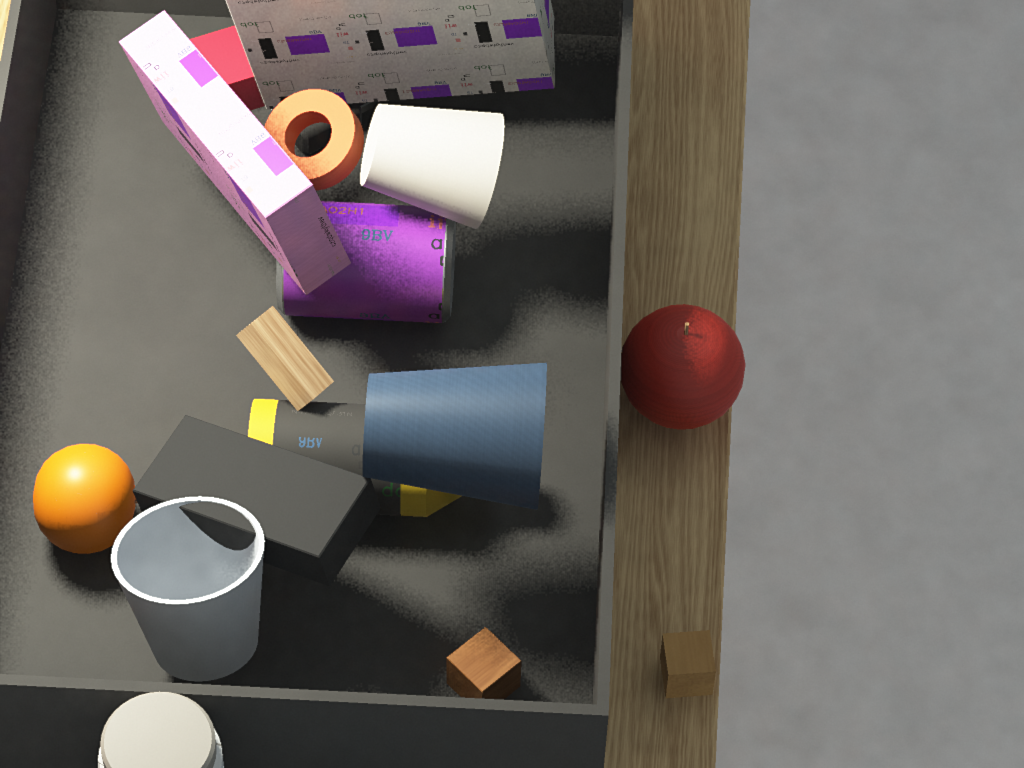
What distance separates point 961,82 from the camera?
3182mm

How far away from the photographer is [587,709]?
182.8 centimetres

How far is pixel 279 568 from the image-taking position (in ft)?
6.602

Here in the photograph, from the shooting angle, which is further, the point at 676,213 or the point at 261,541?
the point at 676,213

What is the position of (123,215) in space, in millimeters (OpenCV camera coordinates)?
(-256, -111, 2163)

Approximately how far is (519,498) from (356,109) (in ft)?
1.290

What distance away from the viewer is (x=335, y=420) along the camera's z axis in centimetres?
199.4

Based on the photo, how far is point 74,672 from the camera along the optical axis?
1969 millimetres

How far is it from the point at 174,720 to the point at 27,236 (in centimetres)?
46.2

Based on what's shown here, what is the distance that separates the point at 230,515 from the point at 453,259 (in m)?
0.270

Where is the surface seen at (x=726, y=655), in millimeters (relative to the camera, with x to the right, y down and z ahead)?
(184, 233, 2817)

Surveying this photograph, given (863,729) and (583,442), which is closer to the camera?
(583,442)

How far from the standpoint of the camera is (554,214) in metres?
2.170

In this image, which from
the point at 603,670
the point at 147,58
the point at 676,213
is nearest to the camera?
the point at 603,670

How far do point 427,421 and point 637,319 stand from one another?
11.01 inches

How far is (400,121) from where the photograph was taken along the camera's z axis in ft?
6.673

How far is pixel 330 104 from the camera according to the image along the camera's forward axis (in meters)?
2.088
